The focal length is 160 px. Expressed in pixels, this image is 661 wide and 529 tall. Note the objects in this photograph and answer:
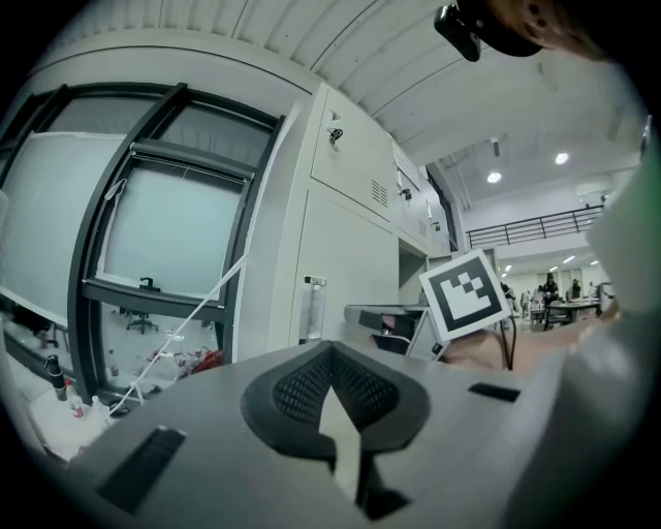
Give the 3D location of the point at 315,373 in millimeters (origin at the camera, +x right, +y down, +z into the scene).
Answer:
(-8, 66, 84)

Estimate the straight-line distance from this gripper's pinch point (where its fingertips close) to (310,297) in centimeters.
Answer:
13.2

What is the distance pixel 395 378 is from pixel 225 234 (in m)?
1.009

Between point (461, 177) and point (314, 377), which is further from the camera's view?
point (461, 177)

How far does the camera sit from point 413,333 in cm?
14.7

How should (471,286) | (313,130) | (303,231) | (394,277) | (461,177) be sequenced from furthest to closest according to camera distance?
(461,177) > (394,277) > (313,130) > (303,231) > (471,286)

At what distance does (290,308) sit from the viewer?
0.712 ft

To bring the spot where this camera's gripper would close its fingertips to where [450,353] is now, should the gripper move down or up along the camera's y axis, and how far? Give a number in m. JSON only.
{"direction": "down", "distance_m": 0.029}

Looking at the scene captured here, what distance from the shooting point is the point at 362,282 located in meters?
0.310

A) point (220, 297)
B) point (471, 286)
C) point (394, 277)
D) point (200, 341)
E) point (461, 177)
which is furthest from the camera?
point (461, 177)

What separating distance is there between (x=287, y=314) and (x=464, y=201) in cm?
734.3

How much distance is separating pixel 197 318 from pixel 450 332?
0.948 m

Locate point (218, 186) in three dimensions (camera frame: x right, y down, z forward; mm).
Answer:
(-684, -490, 797)

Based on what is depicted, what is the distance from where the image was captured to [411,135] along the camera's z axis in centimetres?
132.4

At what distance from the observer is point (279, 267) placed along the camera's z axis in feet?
0.704

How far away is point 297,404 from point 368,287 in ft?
0.896

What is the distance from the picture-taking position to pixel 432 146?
1160 mm

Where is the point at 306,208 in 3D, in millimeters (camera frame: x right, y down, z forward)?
(-37, -95, 251)

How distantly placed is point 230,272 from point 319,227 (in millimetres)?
415

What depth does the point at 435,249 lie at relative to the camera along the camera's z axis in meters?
0.632

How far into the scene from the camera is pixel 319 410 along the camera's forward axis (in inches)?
3.28

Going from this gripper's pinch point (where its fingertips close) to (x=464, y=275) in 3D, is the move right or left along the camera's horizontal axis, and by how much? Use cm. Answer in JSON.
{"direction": "right", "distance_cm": 11.1}

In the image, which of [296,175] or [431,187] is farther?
[431,187]

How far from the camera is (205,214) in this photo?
29.51 inches

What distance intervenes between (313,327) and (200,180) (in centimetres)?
109.9

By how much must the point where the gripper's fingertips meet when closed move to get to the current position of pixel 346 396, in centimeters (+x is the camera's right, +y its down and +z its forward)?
(0.4, 3.1, -2.7)

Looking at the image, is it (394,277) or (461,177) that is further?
(461,177)
